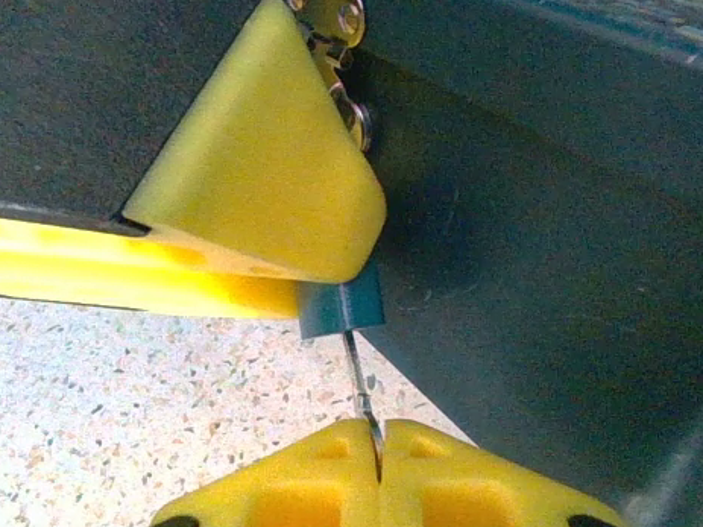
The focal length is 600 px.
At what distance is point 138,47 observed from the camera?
0.068m

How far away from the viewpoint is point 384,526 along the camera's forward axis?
0.209 feet

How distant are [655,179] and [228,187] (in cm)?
4.8

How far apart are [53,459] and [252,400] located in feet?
0.230

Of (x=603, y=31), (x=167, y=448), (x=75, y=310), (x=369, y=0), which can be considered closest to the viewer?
(x=603, y=31)

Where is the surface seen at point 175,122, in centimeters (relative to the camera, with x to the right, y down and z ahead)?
(-2.1, -1.7, 6.9)

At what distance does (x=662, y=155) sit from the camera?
5.9 centimetres

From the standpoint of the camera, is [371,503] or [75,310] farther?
[75,310]

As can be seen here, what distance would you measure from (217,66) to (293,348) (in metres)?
0.139

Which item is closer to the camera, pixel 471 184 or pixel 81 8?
pixel 81 8

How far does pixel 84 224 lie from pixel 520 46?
53mm

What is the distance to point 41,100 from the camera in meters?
0.064

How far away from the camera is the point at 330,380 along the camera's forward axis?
0.625 feet

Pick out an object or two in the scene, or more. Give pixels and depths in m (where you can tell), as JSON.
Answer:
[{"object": "small rigid padlock", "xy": [343, 306], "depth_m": 0.097}, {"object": "key", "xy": [362, 384]}, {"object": "tin", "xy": [612, 240], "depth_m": 0.072}]

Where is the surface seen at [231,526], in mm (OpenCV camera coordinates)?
(-13, 28, 65)

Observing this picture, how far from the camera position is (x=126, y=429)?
20.1cm

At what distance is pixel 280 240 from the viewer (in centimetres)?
8.0

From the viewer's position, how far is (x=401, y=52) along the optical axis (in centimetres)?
8.2
